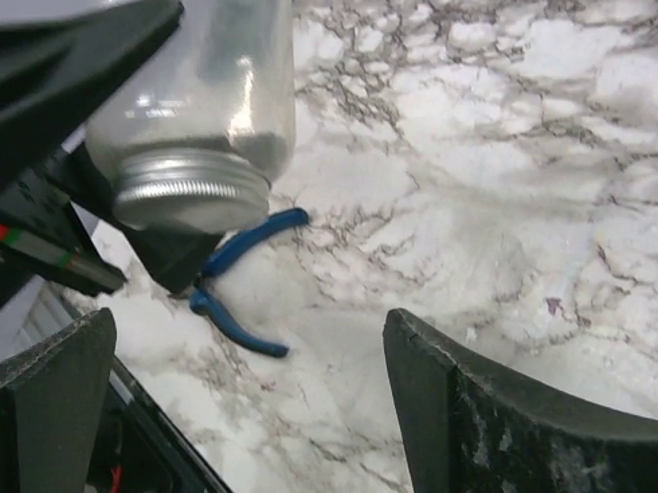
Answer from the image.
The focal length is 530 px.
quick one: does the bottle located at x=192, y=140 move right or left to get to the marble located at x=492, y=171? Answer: Right.
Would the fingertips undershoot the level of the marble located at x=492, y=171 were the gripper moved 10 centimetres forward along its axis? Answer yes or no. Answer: Yes.
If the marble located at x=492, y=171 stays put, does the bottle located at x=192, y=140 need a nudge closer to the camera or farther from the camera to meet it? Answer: Farther.
